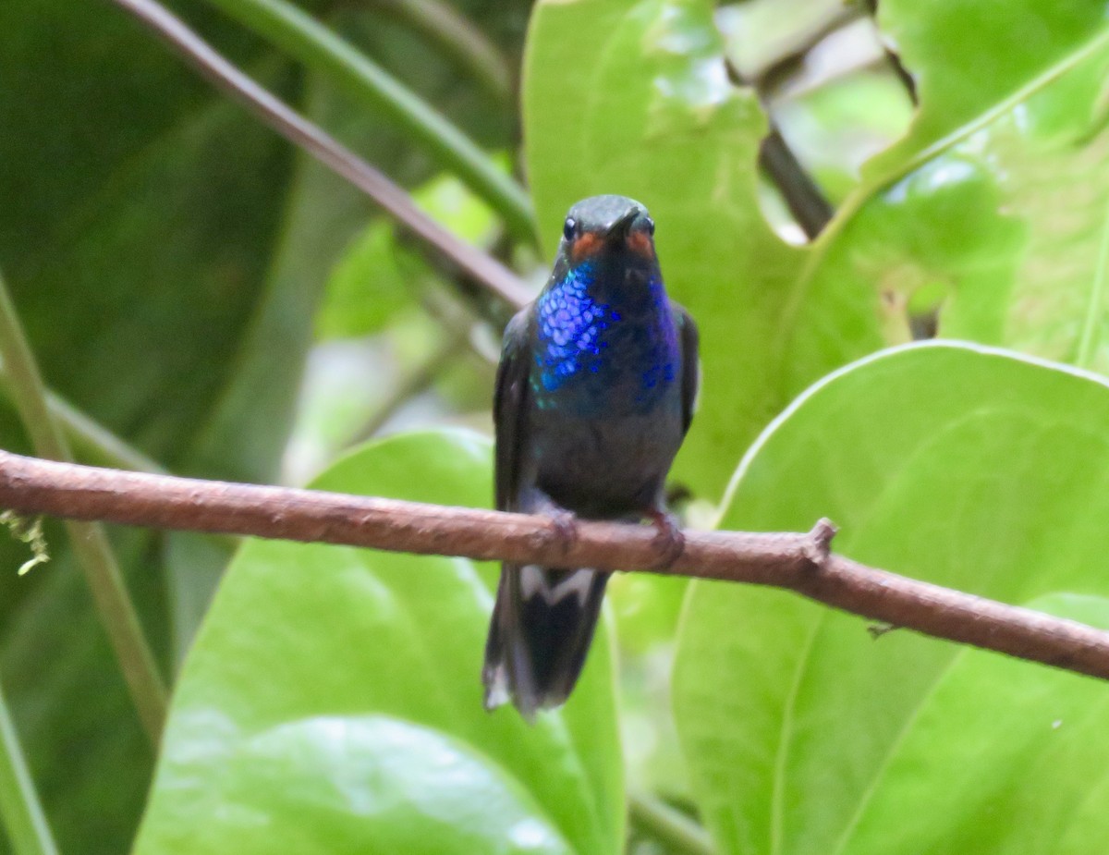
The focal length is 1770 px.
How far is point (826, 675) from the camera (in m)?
0.254
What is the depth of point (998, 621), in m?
0.224
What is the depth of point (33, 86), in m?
0.344
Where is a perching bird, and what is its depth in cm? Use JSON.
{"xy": [584, 432], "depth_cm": 29.6}
